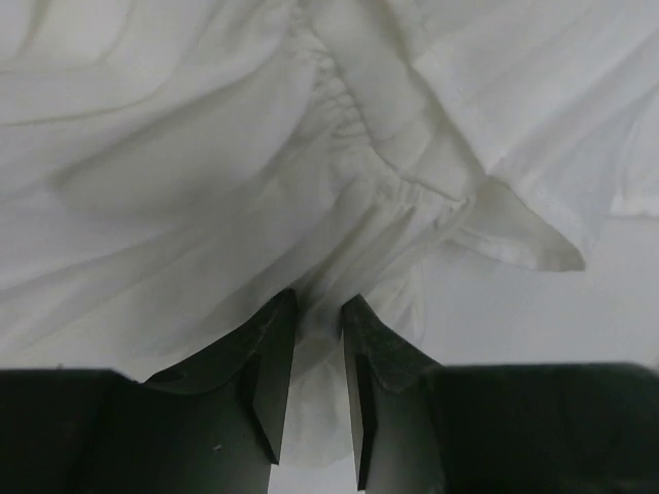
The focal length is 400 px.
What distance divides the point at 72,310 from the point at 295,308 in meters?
0.078

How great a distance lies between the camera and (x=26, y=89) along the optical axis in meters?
0.113

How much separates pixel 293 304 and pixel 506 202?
0.078 metres

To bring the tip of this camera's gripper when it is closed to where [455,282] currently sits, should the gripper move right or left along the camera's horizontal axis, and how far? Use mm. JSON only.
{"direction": "right", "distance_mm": 52}

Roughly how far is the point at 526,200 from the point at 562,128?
2.4 centimetres

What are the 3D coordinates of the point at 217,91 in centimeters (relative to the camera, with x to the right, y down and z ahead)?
(-3.3, -4.7, 11.7)

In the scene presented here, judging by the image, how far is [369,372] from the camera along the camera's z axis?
0.248 ft

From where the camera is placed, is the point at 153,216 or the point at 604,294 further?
the point at 604,294

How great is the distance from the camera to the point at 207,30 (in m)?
0.111

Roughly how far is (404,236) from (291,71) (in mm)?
61

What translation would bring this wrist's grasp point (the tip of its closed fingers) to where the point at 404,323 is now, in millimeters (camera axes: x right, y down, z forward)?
(33, 11, 3)

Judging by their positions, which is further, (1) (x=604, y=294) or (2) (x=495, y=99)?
(1) (x=604, y=294)

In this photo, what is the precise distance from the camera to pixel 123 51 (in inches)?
4.42

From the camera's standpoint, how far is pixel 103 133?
0.385 feet

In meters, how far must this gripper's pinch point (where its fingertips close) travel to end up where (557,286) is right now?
0.093

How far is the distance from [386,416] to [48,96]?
12.7 centimetres

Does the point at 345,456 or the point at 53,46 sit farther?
the point at 345,456

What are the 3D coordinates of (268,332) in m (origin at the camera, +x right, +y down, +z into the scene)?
(-0.016, 0.020, 0.100)

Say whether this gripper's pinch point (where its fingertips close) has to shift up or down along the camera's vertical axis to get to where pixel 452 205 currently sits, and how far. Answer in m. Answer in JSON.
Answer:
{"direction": "up", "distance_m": 0.032}

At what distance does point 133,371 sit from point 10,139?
0.281 feet

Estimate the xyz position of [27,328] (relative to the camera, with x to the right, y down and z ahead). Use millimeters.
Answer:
(-108, 27, 141)

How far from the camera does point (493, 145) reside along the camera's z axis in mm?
123

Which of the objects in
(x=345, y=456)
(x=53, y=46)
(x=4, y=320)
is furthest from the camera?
(x=345, y=456)

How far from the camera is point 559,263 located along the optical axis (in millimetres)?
143

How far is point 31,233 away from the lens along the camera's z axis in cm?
12.7

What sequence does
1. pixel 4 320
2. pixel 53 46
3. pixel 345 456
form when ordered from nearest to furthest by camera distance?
pixel 53 46 → pixel 4 320 → pixel 345 456

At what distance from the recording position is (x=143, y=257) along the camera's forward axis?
13.5cm
